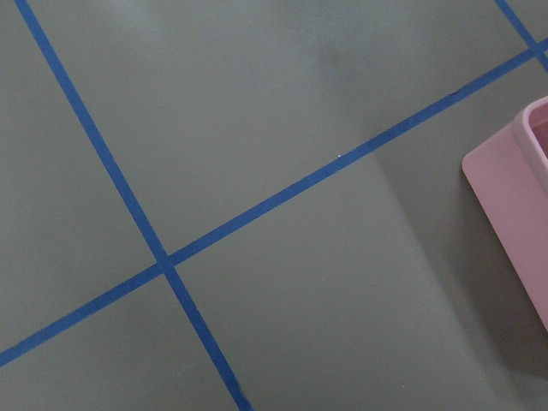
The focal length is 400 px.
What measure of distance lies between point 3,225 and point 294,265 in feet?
0.803

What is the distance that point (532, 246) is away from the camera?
30.5cm

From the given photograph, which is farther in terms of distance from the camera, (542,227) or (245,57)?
(245,57)

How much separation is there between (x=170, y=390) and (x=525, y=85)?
0.417 m

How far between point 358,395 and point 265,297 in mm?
110

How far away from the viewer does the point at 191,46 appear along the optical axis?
0.361 m

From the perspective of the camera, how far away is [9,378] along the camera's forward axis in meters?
0.314

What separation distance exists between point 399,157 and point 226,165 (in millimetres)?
154

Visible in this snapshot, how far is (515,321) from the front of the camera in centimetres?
34.0

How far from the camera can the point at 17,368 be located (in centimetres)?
31.5

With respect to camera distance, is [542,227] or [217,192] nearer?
[542,227]

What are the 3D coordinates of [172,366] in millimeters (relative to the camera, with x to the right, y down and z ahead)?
(-82, 129, 321)

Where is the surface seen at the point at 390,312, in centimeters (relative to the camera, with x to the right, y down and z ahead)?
(9.8, 8.9, 33.6)

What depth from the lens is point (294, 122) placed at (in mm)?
356

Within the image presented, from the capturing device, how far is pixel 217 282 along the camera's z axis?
333mm

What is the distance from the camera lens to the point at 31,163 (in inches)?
13.33

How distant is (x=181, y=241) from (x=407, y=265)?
19.4 cm

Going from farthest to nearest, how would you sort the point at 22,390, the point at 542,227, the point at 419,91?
the point at 419,91, the point at 22,390, the point at 542,227

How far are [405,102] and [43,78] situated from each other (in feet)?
1.066

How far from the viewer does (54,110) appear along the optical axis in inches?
13.63

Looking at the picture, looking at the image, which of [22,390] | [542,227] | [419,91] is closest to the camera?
[542,227]

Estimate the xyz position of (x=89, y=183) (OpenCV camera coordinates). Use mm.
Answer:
(-157, -20, 339)
